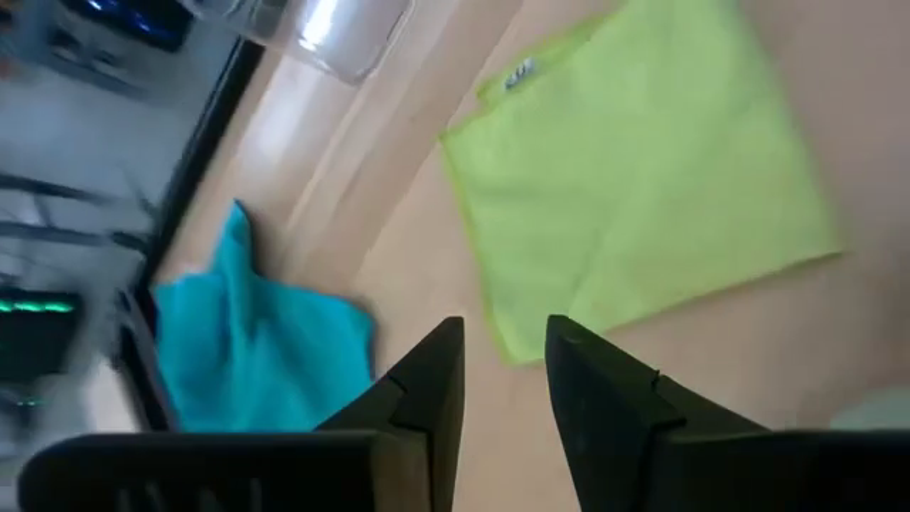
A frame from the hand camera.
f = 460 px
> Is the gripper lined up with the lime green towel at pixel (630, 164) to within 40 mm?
No.
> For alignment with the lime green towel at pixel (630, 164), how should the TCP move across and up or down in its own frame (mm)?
right 75, up 22
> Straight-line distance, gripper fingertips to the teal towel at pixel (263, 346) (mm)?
280
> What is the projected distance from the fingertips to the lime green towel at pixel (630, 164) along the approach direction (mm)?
137
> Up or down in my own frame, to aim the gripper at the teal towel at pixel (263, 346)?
down
